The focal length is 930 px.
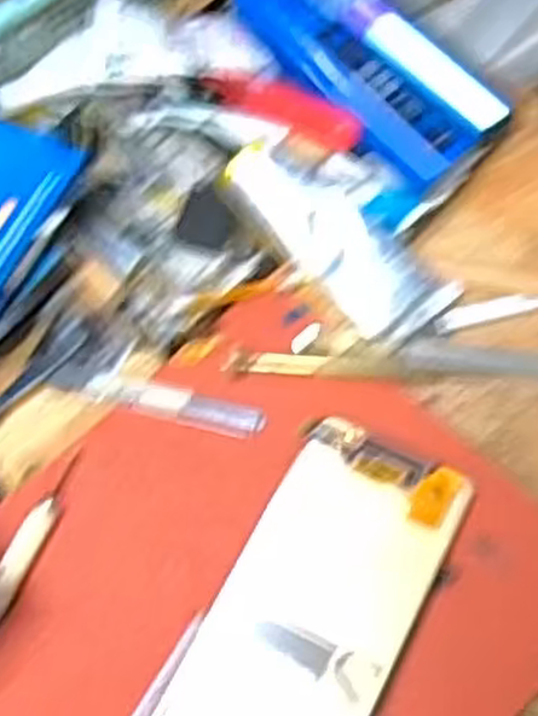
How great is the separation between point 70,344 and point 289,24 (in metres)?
0.19

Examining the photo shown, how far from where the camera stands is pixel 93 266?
1.387 ft

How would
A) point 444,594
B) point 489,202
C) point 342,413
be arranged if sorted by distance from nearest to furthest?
point 444,594
point 342,413
point 489,202

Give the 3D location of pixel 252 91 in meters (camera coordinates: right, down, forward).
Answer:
(-0.009, -0.135, 0.465)

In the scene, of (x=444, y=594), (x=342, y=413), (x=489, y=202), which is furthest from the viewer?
(x=489, y=202)

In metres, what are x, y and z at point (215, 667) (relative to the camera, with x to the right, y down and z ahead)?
(-0.020, 0.115, 0.349)

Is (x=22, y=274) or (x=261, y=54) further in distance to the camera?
(x=261, y=54)

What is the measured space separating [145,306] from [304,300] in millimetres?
74

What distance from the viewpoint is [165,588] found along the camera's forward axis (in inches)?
14.61

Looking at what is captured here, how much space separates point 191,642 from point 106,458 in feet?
0.29

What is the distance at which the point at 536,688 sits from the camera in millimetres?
346

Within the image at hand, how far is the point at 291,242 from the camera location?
0.42 meters

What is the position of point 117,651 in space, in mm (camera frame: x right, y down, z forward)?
(-58, 114, 363)

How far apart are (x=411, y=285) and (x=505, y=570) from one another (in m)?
0.13

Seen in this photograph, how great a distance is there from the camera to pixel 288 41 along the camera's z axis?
452 mm

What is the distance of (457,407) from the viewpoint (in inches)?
15.76

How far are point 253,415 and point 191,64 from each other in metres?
0.19

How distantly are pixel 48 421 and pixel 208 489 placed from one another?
82 millimetres

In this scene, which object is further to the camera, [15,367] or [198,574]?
[15,367]

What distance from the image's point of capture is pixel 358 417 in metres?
0.40

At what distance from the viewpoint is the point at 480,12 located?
0.57 m

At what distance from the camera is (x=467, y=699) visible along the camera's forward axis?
34.5cm

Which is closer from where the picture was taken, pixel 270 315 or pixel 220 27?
pixel 270 315
